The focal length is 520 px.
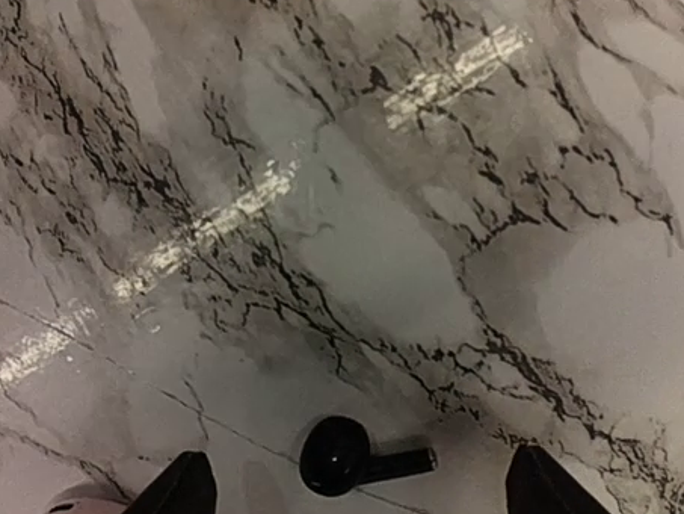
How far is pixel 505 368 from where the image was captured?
11.5 cm

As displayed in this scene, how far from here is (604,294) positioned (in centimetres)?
11.1

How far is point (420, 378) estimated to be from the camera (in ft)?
0.38

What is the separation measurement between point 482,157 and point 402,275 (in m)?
0.03

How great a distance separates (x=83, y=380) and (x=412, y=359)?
0.262 feet

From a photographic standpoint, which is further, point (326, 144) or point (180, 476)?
point (326, 144)

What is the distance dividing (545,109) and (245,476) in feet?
0.36

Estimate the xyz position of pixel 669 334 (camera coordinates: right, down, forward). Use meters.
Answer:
(0.083, 0.021, 0.114)

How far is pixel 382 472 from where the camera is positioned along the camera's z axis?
0.377 ft

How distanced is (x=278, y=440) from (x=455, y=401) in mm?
43

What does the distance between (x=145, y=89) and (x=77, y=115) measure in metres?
0.02

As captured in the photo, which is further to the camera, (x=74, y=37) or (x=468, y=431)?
(x=468, y=431)

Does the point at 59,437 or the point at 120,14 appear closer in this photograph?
the point at 120,14

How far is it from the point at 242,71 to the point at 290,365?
2.52 inches

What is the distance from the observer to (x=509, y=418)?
0.387ft

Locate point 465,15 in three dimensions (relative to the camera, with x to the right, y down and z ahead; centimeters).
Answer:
(2.6, -5.0, 9.8)

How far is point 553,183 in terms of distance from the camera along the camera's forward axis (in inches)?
4.16

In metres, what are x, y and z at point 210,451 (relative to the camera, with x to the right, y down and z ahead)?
(-0.032, 0.048, 0.120)

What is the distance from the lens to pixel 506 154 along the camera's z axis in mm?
104

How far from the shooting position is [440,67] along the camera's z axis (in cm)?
10.0

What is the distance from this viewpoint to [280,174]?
105 millimetres
